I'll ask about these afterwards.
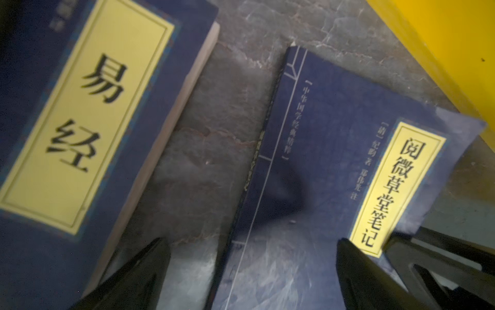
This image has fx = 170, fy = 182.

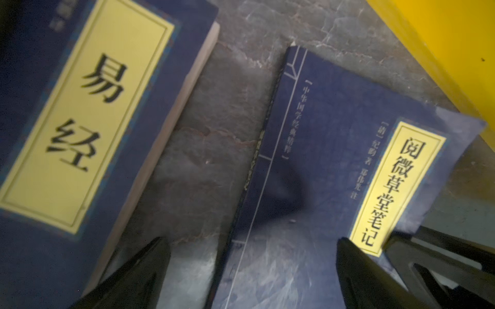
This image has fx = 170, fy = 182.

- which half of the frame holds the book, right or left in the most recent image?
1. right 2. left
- 2
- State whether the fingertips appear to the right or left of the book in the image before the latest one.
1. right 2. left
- 1
